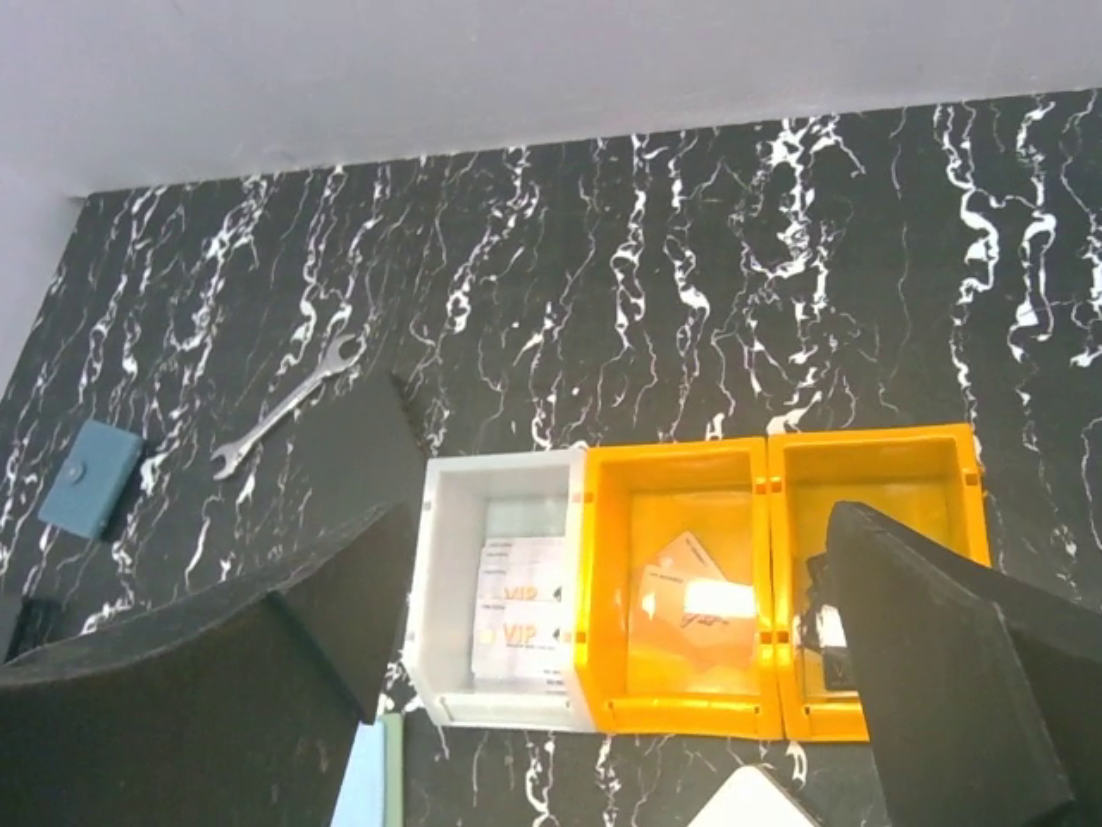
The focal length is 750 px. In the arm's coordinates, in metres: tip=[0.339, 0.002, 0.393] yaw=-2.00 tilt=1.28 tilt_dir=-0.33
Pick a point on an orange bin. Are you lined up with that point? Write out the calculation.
Orange bin: at (662, 490)
Spot straight below the gripper: (778, 651)
Error right in the picture: about -0.082 m
Error up in the picture: about 0.123 m
Picture right, in the arm's axes = (cos(yaw), sin(yaw)) = (cos(-2.00), sin(-2.00)) = (-0.416, -0.909)
Picture up, in the arm's axes = (-sin(yaw), cos(yaw)) = (0.909, -0.416)
Move = error right * picture right + error up * picture up = -0.082 * (-0.416, -0.909) + 0.123 * (0.909, -0.416) = (0.146, 0.023) m
Target = tip + move = (0.339, 0.002) + (0.146, 0.023) = (0.485, 0.025) m
Distance to move = sqrt(0.146^2 + 0.023^2) = 0.148 m
Lined up (within 0.02 m)? 0.148 >= 0.02, so no
